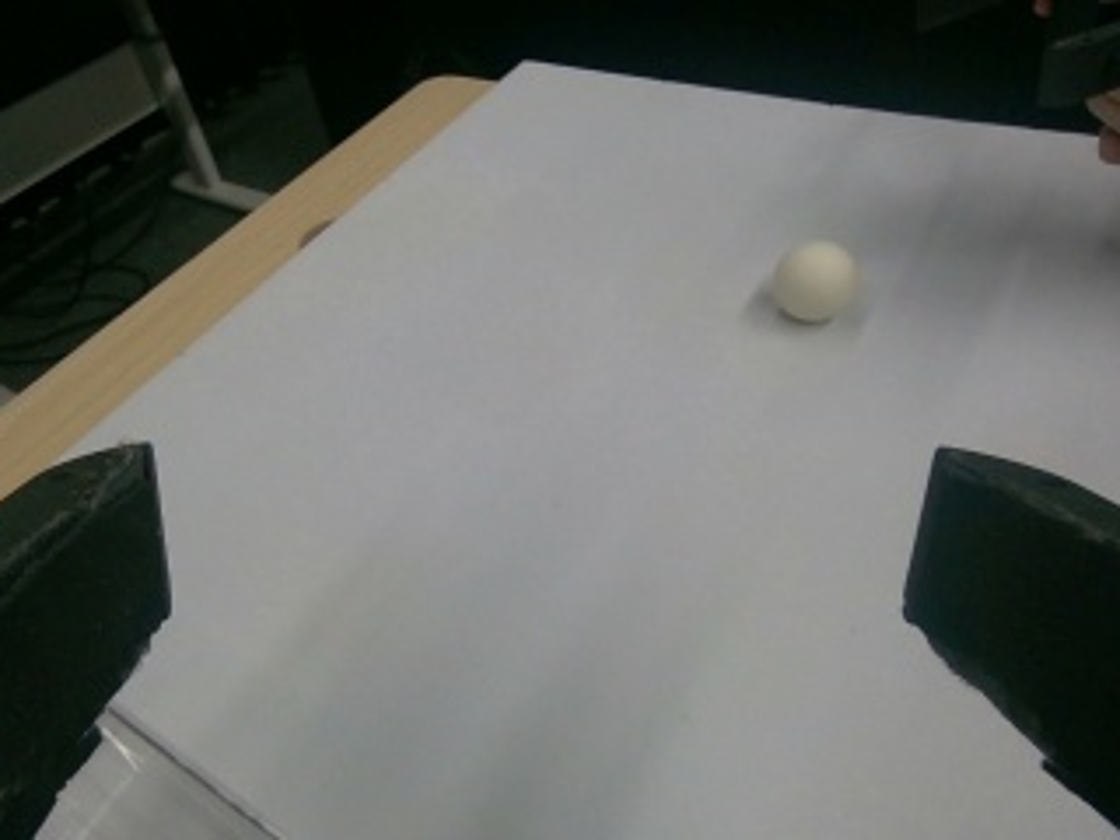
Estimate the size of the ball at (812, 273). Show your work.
Physical size: about 4.0 cm
Endpoints: (812, 243), (812, 323)
Apparent size = 323 - 243 = 80 px
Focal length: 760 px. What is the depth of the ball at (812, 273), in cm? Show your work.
Distance = focal length * physical size / apparent size = 760 * 4.0 / 80 = 38.0 cm
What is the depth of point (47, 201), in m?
2.023
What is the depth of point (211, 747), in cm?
29.0
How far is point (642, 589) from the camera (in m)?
0.309
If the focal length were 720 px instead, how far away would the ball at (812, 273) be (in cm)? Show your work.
Distance = focal length * physical size / apparent size = 720 * 4.0 / 80 = 36.0 cm
